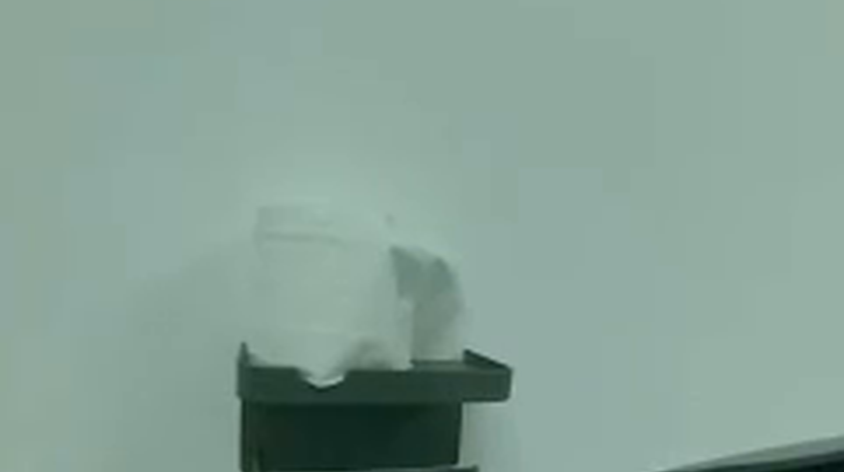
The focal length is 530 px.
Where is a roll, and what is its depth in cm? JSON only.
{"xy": [341, 291], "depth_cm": 28.5}
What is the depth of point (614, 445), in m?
0.485
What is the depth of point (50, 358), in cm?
31.2
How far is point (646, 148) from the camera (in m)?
0.502
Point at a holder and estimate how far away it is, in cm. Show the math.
Location: (365, 431)
Edge pixels: (238, 428), (462, 431)
Size in pixels = sqrt((462 - 238)^2 + (431 - 428)^2) = 224 px
Actual size: about 17.3 cm
Distance from the camera = focal length * actual size / size in pixels = 530 * 17.3 / 224 = 40.9 cm
